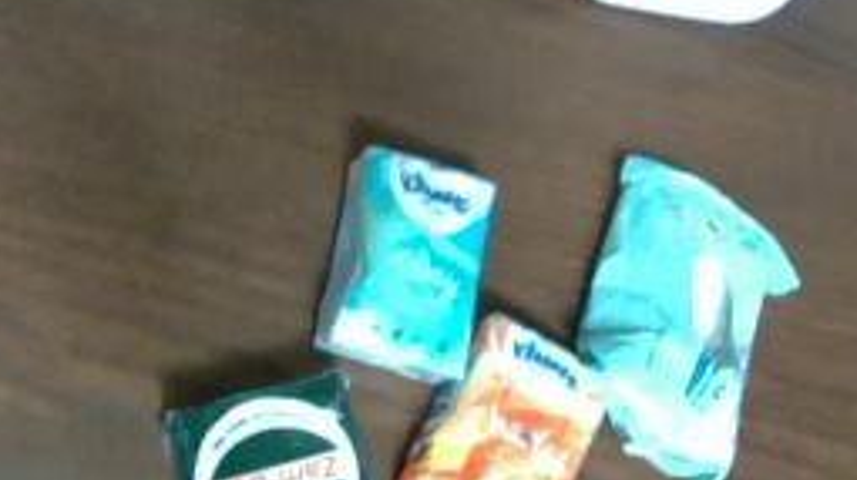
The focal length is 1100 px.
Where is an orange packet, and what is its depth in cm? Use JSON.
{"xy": [515, 417], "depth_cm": 37.8}
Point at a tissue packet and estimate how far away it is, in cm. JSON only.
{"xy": [694, 266], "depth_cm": 40.1}
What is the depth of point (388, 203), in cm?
38.1
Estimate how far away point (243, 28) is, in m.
0.418
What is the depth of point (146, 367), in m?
0.385
